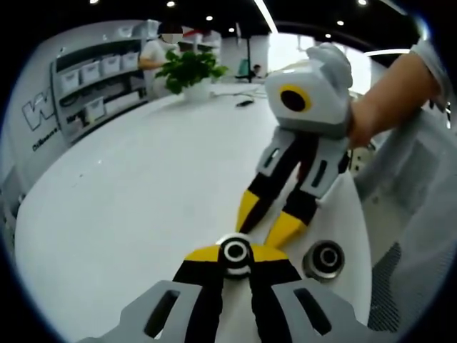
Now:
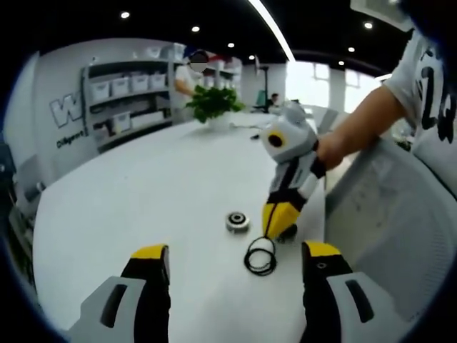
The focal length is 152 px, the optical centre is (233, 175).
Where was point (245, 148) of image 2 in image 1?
[232, 117]
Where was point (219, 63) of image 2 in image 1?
[197, 36]
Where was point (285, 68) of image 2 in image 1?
[268, 40]
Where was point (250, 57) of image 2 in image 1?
[230, 30]
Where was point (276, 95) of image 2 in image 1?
[258, 66]
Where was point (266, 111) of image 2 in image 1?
[249, 81]
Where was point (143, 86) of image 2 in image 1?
[115, 67]
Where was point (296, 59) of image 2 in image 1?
[279, 31]
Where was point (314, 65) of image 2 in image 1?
[298, 37]
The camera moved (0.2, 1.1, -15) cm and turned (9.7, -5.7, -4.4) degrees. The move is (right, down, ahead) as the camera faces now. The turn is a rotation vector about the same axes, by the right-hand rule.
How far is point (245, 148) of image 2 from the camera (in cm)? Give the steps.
Same point in image 1: (232, 117)
Lens distortion: small
With the camera's turn undone = (232, 117) rotated by (-9.7, 5.7, 4.4) degrees = (250, 145)
Parallax in x = 250 - 245 = 5 px, too small to triangulate
Depth: about 63.1 cm
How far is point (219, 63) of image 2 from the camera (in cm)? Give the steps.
Same point in image 1: (197, 36)
Lens distortion: too large to triangulate
Depth: about 290.8 cm
